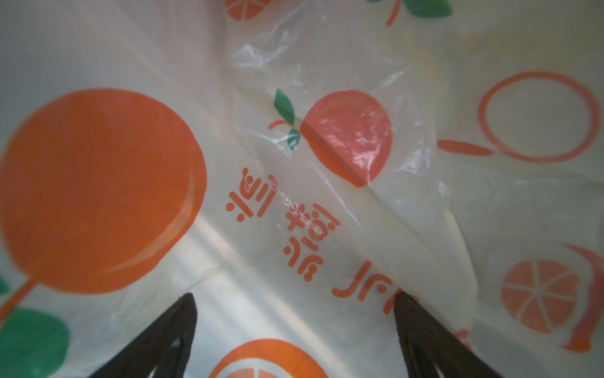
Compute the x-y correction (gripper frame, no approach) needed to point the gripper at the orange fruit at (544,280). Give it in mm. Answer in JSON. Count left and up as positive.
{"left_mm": -100, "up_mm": 18}
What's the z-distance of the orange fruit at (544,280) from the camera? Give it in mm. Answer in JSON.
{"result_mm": 84}
